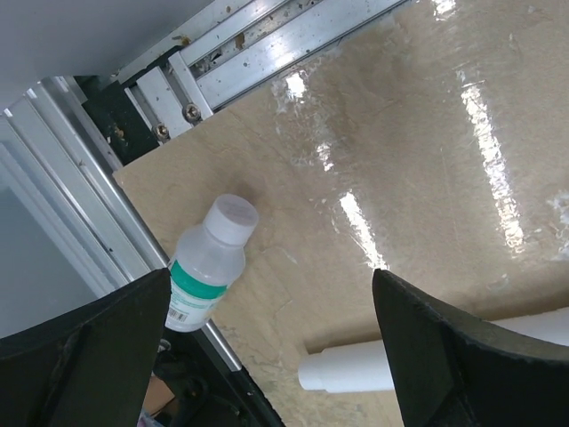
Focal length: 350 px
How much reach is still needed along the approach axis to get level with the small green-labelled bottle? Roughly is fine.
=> 0.04 metres
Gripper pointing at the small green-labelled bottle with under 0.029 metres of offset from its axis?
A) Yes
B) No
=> B
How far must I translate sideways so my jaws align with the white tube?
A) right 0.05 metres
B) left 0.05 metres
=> A
